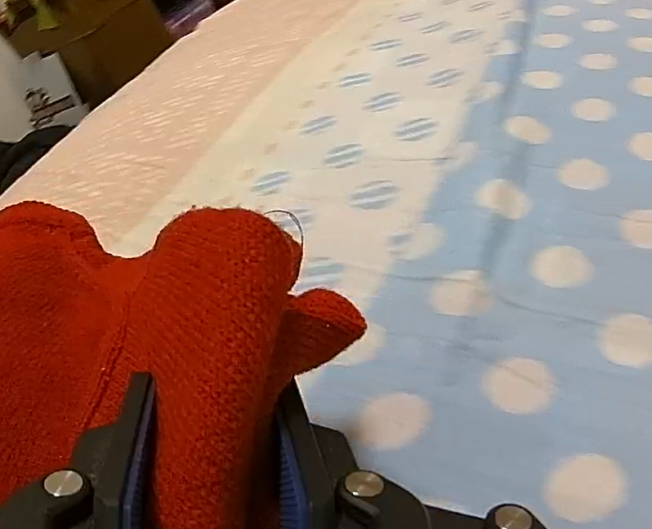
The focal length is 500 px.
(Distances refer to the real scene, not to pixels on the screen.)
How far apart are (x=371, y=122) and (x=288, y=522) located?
332mm

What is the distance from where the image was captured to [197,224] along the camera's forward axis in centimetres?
12.0

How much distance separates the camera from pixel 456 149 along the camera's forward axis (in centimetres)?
31.7

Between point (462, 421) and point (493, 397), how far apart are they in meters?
0.016

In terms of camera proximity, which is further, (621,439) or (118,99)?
(118,99)

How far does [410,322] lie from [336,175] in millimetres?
140

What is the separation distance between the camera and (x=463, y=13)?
1.503 feet

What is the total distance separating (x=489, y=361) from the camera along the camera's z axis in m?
0.206

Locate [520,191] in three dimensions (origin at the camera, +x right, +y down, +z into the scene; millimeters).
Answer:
(113, -40, 271)

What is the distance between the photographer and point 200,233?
118 mm

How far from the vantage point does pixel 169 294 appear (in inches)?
4.35

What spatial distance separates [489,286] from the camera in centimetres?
23.3

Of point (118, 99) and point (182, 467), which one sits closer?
point (182, 467)

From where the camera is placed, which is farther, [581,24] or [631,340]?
[581,24]

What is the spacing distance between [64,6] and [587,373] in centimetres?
173.9

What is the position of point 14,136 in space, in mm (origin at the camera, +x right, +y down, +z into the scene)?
(-1260, -541, 1740)

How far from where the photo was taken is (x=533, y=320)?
0.214 m

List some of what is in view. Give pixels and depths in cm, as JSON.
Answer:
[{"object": "red garment", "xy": [7, 348], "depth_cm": 14.3}, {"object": "bed cover", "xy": [611, 184], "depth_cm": 25.1}]
